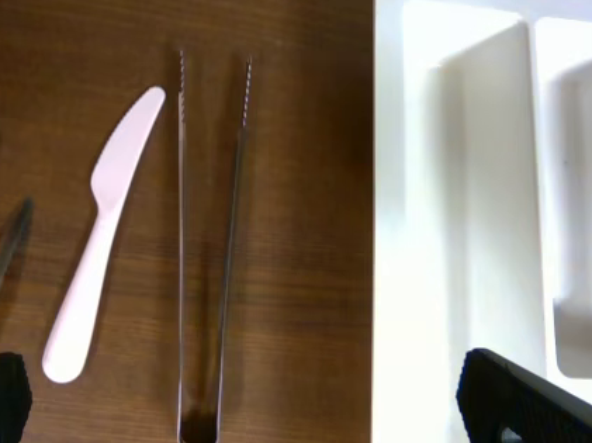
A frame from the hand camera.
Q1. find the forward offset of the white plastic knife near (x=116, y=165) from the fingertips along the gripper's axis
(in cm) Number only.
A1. 17.7

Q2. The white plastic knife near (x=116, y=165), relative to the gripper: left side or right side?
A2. left

